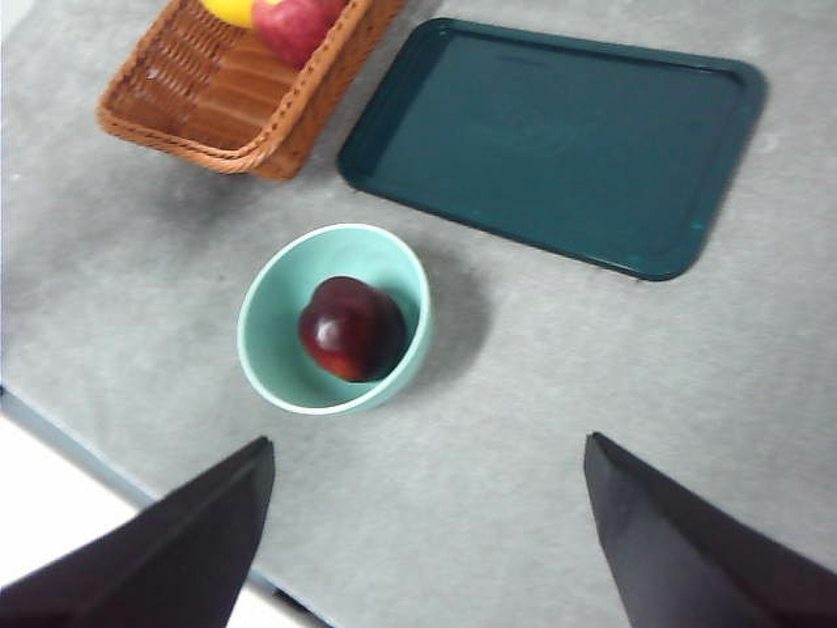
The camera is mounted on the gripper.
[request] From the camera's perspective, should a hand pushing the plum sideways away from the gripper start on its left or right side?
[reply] Right
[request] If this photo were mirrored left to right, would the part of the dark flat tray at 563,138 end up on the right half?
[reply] No
